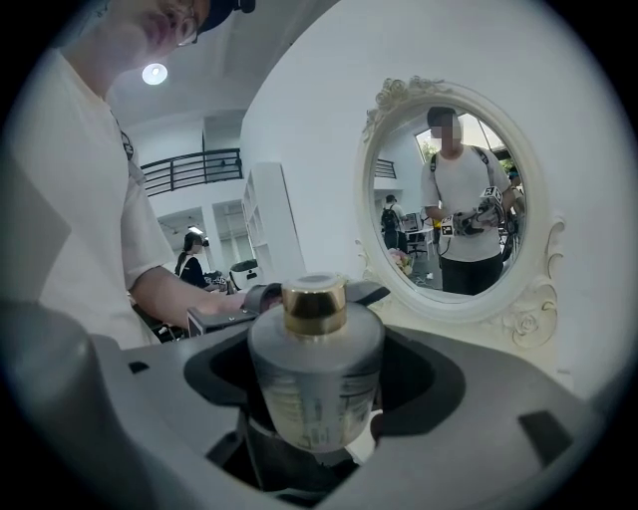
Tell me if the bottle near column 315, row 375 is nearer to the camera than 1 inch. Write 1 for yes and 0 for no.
0
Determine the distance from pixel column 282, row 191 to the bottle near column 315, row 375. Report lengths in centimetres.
122.1 centimetres
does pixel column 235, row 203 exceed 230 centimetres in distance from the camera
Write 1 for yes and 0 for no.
1
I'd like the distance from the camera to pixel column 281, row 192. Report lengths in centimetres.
111.4 centimetres
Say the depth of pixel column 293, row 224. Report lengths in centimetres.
116.2 centimetres
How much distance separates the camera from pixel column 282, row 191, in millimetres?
1119 millimetres
